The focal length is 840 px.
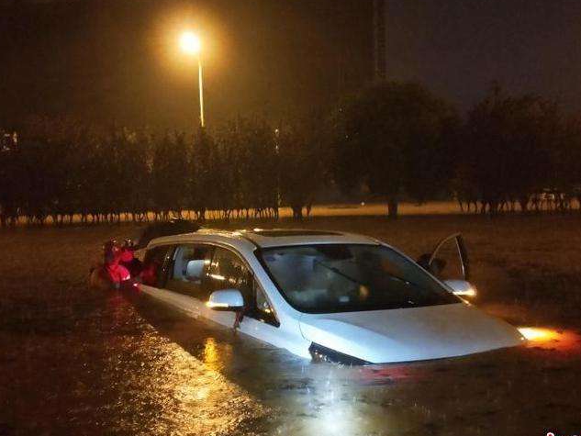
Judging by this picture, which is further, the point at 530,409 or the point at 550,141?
the point at 550,141

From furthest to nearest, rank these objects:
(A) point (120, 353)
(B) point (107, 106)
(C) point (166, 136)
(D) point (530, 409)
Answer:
(B) point (107, 106) → (C) point (166, 136) → (A) point (120, 353) → (D) point (530, 409)

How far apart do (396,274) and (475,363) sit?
62.0 inches

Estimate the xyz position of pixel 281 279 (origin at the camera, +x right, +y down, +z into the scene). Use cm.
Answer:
(-7, 47, 643)

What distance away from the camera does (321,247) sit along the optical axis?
6.70 m

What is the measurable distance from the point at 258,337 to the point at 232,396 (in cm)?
60

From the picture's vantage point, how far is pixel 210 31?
180ft

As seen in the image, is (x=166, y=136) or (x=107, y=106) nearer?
(x=166, y=136)

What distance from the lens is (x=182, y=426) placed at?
5.11 m

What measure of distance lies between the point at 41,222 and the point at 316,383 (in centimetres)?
3263

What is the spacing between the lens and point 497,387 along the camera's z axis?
17.7 feet

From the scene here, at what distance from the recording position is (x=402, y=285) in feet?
22.0

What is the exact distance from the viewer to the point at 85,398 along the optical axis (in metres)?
5.92

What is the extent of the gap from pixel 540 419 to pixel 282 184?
1216 inches

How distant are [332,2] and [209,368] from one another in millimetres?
51191

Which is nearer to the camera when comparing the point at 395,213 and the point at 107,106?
the point at 395,213

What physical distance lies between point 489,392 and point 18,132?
33.3m

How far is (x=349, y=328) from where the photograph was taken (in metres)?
5.44

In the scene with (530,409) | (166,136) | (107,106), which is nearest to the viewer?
(530,409)

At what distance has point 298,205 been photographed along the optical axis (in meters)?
36.4

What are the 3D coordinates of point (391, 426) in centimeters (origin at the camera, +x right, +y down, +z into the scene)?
(57, 118, 481)

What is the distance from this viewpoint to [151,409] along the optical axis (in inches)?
218

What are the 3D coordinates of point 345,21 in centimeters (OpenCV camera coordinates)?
(361, -1288, 5509)
